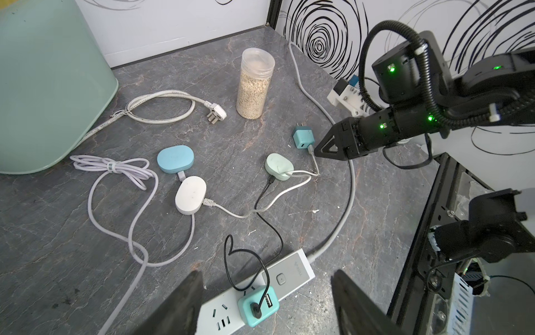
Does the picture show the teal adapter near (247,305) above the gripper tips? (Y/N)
N

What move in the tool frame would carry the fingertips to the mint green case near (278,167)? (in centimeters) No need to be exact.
2 to the right / 8 down / 27 forward

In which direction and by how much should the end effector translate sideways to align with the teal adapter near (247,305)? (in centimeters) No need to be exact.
2 to the left

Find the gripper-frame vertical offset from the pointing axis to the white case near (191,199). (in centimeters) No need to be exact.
9 down

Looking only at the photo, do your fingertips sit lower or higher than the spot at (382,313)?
higher

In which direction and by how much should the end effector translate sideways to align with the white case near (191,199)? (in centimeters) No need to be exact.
12 to the left

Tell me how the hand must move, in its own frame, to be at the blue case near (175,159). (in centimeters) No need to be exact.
16 to the left / 5 down / 24 forward

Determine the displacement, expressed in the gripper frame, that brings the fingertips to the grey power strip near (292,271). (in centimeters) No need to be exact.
4 to the right / 17 down / 12 forward

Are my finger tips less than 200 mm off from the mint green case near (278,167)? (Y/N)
N

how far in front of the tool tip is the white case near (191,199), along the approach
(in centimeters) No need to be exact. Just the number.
18

